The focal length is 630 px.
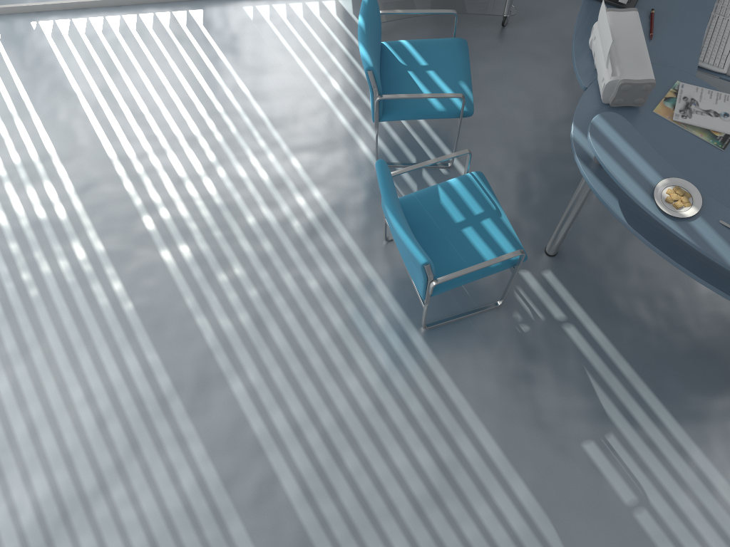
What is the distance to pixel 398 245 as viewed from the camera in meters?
2.66

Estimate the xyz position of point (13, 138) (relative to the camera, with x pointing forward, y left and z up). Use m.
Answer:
(3.43, 1.91, 0.73)

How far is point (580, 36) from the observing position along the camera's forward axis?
266 centimetres

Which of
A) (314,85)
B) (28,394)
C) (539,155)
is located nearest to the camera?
(28,394)

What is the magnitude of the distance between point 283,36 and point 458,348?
2127 millimetres

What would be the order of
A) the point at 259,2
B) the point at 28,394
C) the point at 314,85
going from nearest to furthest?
1. the point at 28,394
2. the point at 314,85
3. the point at 259,2

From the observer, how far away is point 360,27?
9.17ft

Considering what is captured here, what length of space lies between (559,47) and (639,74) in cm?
138

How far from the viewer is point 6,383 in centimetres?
284

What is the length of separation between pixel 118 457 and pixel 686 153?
2604 mm

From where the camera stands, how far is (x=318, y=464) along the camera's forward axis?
267 centimetres

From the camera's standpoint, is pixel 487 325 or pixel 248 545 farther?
pixel 487 325

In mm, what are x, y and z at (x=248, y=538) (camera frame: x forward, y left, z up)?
(2551, 470, -1072)

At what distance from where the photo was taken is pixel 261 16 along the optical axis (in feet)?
12.4

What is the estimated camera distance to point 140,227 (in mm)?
3177

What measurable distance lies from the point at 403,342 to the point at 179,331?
1.04 metres

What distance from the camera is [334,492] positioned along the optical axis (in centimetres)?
262

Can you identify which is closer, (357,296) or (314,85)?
(357,296)

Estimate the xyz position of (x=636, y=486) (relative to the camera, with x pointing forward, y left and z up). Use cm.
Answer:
(261, -112, -88)

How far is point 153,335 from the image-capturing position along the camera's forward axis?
293 cm

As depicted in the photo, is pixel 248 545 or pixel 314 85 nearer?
pixel 248 545

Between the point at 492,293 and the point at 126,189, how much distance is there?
6.36ft

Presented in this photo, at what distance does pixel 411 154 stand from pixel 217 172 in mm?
1027
